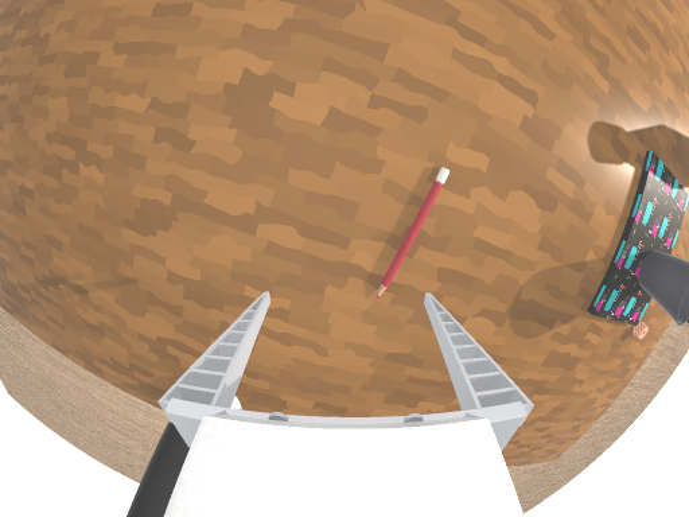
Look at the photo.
> Estimate depth: the gear at (639, 330). In mm, please.
279
> For this image, determine the depth of the cup at (665, 283). In mm, please.
194
> From the camera, how far is the book at (639, 240)? In mm, please.
227
> Work out how far the book at (639, 240) is from the pen at (413, 229). In mm, please.
300
> From the camera, how far is the pen at (413, 229)? In mm, please.
227
> distance from camera to the spot at (225, 51)? In mm, please.
176
> What distance separates the spot at (431, 198) from the camera? In mm, please.
217
> Please tell me the depth of the spot at (104, 96) as seen from the camera. In mm, please.
179
